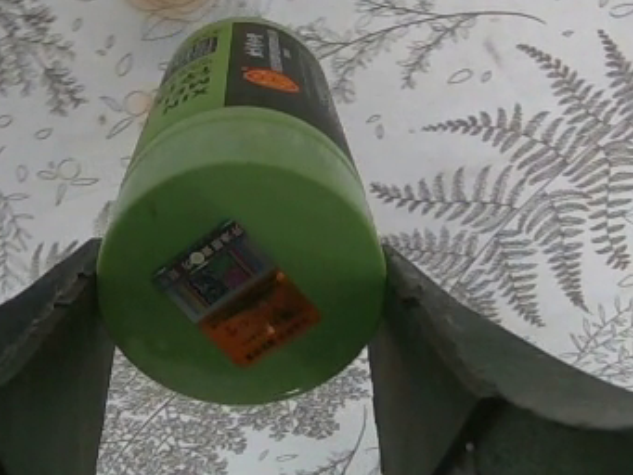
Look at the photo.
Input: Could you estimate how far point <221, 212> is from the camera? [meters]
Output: I'd say 0.12 m.
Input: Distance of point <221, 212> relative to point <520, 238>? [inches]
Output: I'd say 8 in.
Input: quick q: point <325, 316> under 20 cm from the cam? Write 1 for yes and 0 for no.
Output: 1
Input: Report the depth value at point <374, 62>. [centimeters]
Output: Around 25 cm.
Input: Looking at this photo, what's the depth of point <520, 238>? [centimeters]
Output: The depth is 29 cm.
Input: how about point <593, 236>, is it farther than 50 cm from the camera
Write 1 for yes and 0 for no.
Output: 0
